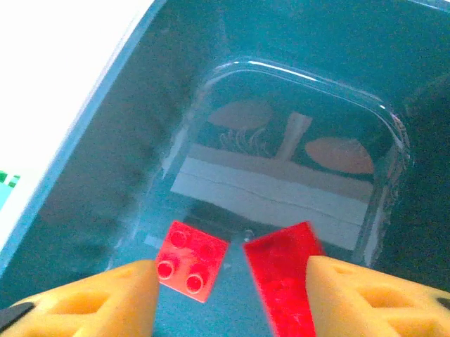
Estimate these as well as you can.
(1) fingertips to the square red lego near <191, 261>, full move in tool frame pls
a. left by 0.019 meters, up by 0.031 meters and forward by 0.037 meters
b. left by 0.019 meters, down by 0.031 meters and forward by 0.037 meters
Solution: b
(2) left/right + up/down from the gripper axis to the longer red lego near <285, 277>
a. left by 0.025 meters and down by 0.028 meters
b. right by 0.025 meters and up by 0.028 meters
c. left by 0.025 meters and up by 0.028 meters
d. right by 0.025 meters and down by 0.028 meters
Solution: d
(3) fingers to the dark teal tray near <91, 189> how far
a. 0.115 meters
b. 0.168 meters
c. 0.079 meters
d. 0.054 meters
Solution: c
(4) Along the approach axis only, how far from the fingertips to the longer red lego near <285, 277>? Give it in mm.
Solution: 24 millimeters.
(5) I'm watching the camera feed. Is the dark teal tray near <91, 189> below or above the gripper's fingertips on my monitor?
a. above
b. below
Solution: a
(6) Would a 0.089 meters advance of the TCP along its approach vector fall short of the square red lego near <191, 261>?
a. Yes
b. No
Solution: b
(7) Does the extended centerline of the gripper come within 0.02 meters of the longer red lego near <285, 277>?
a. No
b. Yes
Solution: a
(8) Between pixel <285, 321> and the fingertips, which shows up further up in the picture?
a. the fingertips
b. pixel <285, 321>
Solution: a
